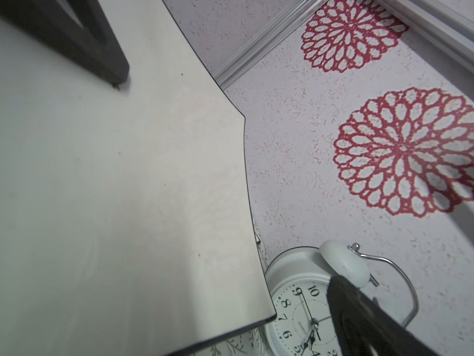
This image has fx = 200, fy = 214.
the white alarm clock lateral side relative to the gripper - right
the white alarm clock offset from fingertips along pointing direction - 5 centimetres
wrist frame vert delta from the gripper axis to the white alarm clock - down by 14 centimetres
